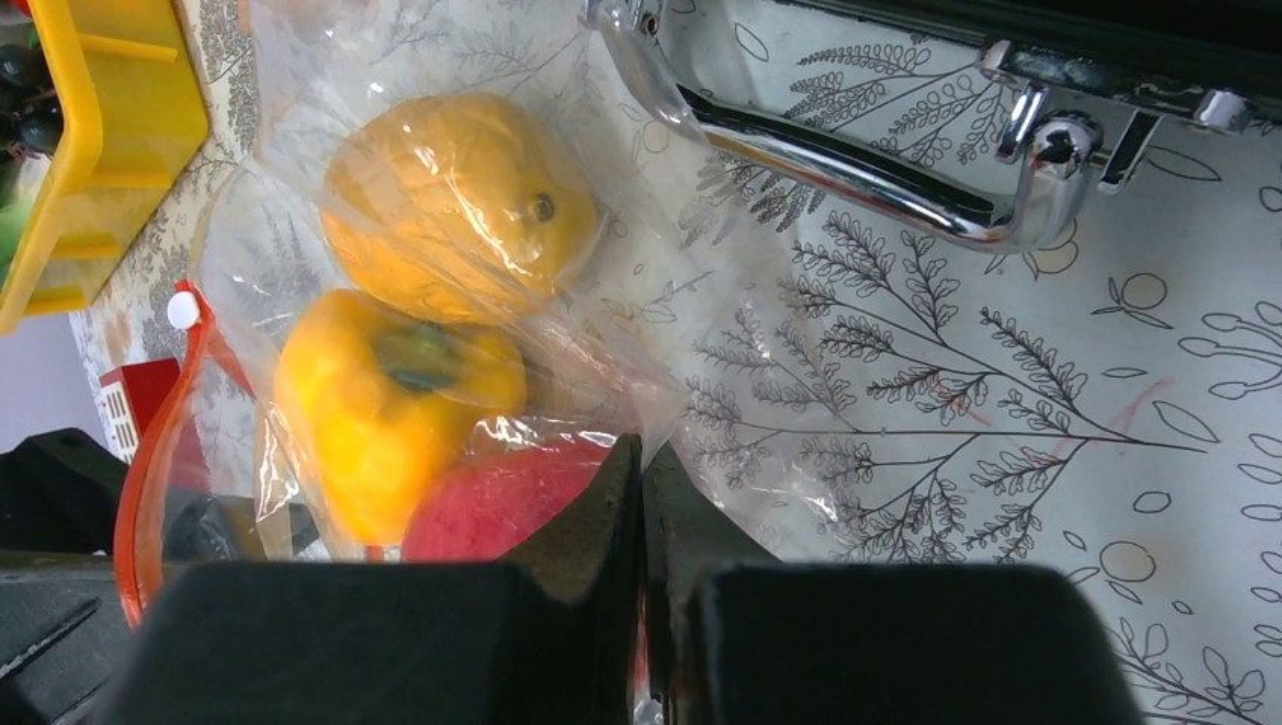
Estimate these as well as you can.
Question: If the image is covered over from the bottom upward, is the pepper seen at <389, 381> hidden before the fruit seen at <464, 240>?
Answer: yes

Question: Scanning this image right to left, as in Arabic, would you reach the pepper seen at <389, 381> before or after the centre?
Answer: after

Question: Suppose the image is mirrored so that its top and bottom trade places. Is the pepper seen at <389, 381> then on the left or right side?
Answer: left

